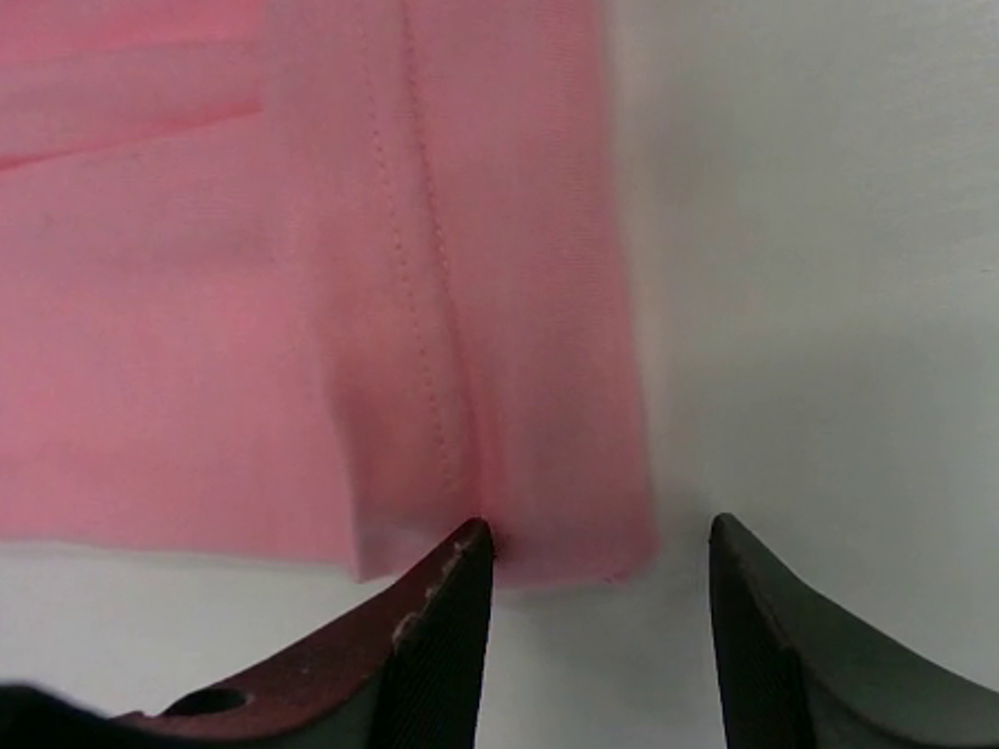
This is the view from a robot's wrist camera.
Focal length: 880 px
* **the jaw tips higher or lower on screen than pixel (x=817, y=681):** higher
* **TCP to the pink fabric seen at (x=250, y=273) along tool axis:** 5.1 centimetres
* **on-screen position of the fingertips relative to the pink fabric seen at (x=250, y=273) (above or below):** below
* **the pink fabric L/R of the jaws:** left
